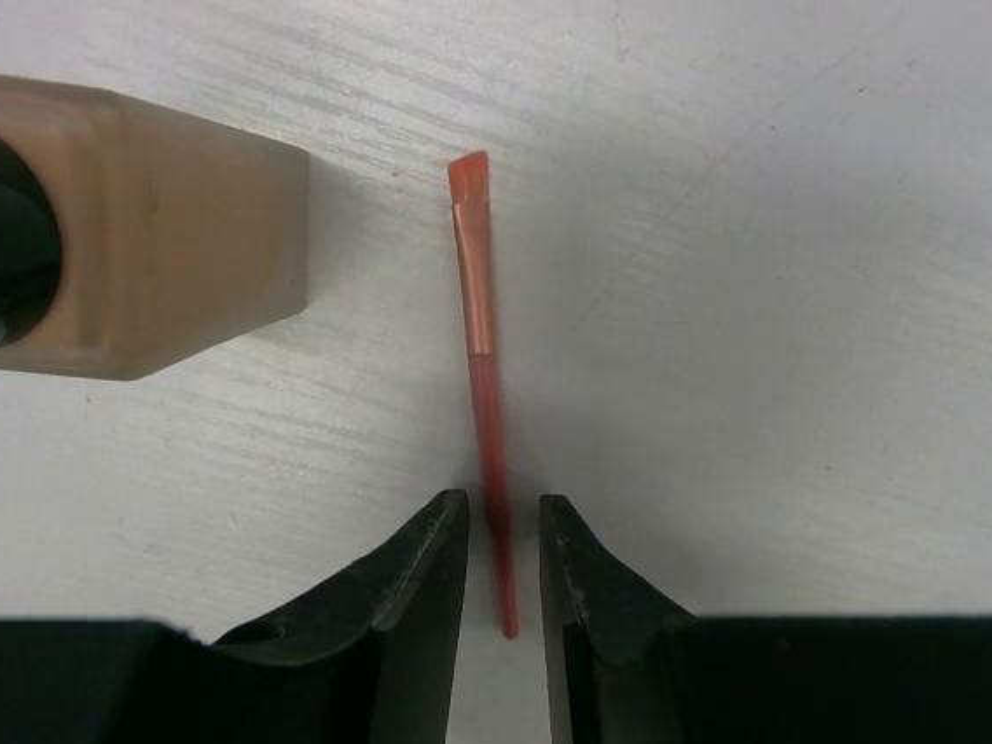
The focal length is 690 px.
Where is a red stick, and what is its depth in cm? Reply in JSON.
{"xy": [470, 170], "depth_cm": 12.9}
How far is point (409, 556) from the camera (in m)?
0.104
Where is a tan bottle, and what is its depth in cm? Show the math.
Location: (172, 210)
Opposite edges: (135, 376), (142, 102)
Span in pixels = √((142 - 135)² + (376 - 102)²) = 274 px
Physical span ≈ 3.1 cm
Depth = focal length × physical span / span in pixels = 690 × 3.1 / 274 = 7.8 cm
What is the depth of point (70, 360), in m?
0.073
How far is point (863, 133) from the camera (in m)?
0.128
